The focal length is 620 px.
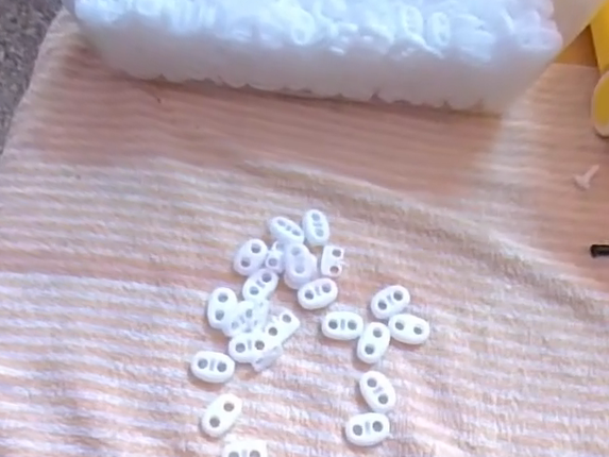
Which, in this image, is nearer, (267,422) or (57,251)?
(267,422)

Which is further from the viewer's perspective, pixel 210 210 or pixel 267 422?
pixel 210 210

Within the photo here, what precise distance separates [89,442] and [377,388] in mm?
146

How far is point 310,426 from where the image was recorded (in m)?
0.318

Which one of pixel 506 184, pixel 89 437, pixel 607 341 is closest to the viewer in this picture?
pixel 89 437

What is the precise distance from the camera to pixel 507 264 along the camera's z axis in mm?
353

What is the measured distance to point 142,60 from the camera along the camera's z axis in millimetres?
367

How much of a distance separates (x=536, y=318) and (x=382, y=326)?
0.290ft

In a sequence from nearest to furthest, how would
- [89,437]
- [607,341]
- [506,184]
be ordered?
1. [89,437]
2. [607,341]
3. [506,184]

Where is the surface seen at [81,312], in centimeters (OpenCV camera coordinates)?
(-12.1, 4.6, 34.0)

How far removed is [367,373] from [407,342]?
1.12 inches

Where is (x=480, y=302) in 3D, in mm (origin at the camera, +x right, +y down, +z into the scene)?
(100, 42, 349)

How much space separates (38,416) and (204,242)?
12.3 centimetres

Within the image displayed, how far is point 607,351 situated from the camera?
1.110 feet

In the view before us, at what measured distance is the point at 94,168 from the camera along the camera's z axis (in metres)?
0.377

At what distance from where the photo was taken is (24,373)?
0.323 meters

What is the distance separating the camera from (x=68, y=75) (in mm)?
399

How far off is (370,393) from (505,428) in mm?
73

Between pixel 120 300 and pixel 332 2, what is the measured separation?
0.206 metres

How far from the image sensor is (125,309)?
341 millimetres

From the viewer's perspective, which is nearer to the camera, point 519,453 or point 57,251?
point 519,453

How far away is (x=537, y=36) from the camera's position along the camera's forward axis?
1.070 feet

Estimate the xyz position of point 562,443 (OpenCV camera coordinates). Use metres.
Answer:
(0.133, 0.111, 0.318)
